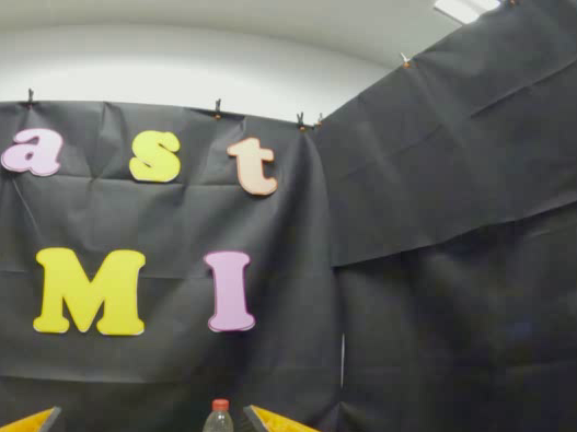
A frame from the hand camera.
**Question:** How far is the surface at (349, 89) from where the picture was taken? Tell me briefly.
**Answer:** The surface at (349, 89) sits 2.44m from the camera.

**Question:** which is deeper the surface at (337, 217) or the surface at (299, 90)
Use a full sentence.
**Answer:** In terms of distance to the camera, between the surface at (337, 217) and the surface at (299, 90) the larger belongs to the surface at (299, 90).

**Question:** What distance separates the surface at (349, 89) from the surface at (337, 217)? Use a full sentence.
**Answer:** Measured in 3D, the distance from the surface at (349, 89) to the surface at (337, 217) is 1.53m.

**Question:** Depth of the surface at (29, 22) from the viewer? Use a full sentence.
**Answer:** The surface at (29, 22) has a depth from the camera of 1.59m.

**Question:** So how far is the surface at (299, 90) from the surface at (154, 90)? Use a full sentence.
**Answer:** The actual distance between the surface at (299, 90) and the surface at (154, 90) is close to 0.94m.

**Question:** which of the surface at (268, 36) and the surface at (154, 90) does the camera see from farther away
Use a full sentence.
**Answer:** When the surface at (268, 36) and the surface at (154, 90) are compared by camera distance, the farther is the surface at (268, 36).

**Question:** distance camera the surface at (287, 363)
Tell me briefly.
**Answer:** The camera is separated from the surface at (287, 363) by 1.09m.

